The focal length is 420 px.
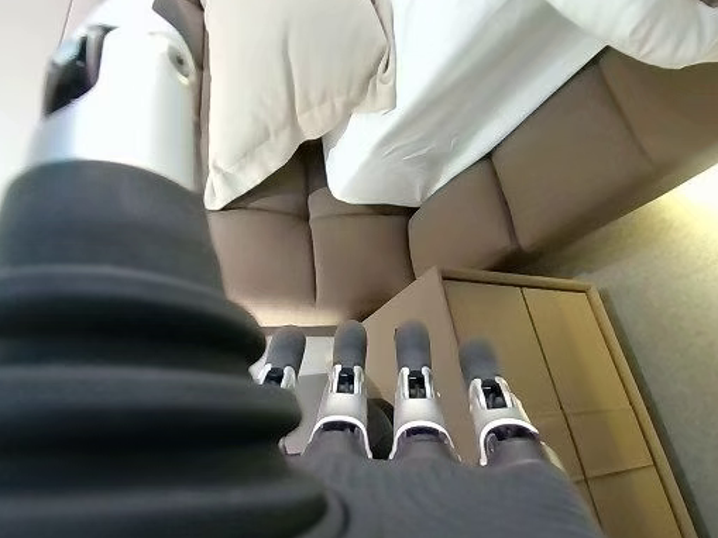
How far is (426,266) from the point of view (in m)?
0.789

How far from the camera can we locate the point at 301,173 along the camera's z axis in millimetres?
832

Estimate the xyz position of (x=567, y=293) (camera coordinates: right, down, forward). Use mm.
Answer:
(307, 38, 637)

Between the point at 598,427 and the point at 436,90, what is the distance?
505 mm

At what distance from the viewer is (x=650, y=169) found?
0.521 m

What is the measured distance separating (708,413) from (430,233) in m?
0.480

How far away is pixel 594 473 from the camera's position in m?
0.510

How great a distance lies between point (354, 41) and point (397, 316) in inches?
16.66

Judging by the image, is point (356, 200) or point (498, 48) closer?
point (498, 48)

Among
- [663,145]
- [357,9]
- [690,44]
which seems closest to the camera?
[690,44]

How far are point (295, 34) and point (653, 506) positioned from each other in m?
0.838

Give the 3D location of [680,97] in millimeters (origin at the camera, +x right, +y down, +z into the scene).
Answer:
(352, -187, 487)

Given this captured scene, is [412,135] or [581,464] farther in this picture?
[412,135]

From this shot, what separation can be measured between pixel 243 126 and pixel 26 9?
0.691m

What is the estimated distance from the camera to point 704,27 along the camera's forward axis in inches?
13.15

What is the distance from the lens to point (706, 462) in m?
0.575

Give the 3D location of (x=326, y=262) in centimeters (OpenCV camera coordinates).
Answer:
(-6.3, -1.0, 78.6)

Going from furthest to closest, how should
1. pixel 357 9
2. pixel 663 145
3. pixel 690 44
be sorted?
1. pixel 357 9
2. pixel 663 145
3. pixel 690 44

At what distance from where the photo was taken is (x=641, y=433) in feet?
1.909

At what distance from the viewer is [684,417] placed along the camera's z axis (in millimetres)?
603

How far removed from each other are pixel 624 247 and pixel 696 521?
40.3 centimetres

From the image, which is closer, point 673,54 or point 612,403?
point 673,54

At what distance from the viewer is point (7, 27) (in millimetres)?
937
